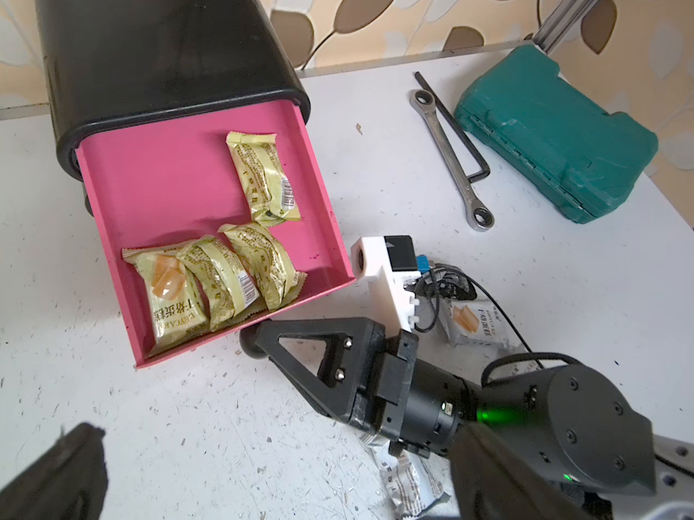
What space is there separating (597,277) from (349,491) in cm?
41.1

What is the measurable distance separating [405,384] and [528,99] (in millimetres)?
473

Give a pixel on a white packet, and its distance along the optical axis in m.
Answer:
[474,328], 0.437 m

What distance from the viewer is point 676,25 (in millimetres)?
637

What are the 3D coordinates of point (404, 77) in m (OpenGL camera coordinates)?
(0.087, 0.276, -0.594)

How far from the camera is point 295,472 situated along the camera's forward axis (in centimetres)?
34.1

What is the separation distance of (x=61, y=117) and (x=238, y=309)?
0.585 ft

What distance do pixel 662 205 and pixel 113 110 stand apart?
29.44 inches

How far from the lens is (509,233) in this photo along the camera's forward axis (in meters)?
0.527

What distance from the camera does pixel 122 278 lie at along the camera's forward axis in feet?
0.777

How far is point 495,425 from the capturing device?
260mm

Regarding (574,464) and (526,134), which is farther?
(526,134)

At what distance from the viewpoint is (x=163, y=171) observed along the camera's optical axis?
269mm

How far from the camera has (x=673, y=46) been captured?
2.125 ft

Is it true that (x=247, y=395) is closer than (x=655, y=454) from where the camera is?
No

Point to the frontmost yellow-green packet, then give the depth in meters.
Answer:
(169,300), 0.249 meters

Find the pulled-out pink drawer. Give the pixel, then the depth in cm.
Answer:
(191,183), 28.2 cm

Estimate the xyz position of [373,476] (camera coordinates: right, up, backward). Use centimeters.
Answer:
(2.0, -18.8, -36.3)

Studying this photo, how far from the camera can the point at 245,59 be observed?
0.894 ft

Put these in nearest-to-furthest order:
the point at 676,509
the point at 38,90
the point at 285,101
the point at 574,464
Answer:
the point at 574,464
the point at 676,509
the point at 285,101
the point at 38,90
